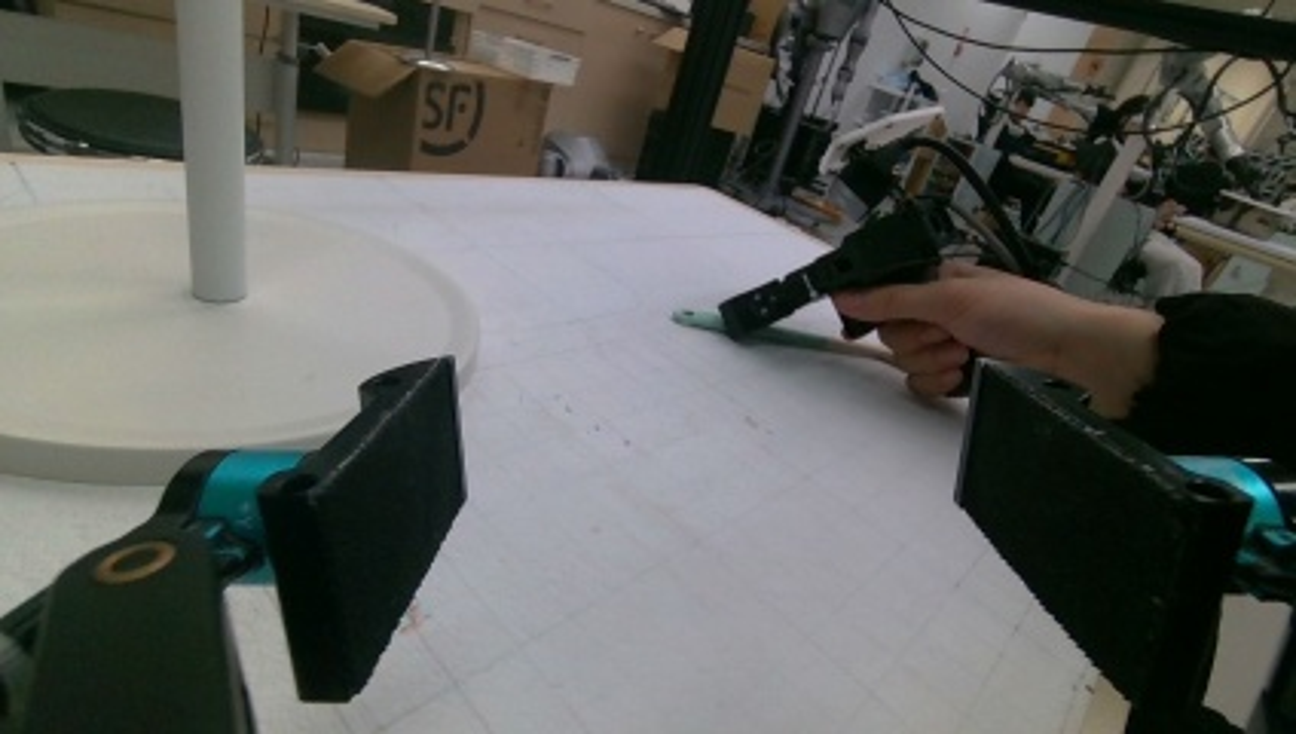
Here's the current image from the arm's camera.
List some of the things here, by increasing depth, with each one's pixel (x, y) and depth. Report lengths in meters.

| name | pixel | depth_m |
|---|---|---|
| white round stand | [111, 371] | 0.213 |
| black round stool | [53, 120] | 0.968 |
| brown cardboard box | [469, 117] | 1.805 |
| brown cardboard box | [741, 99] | 2.973 |

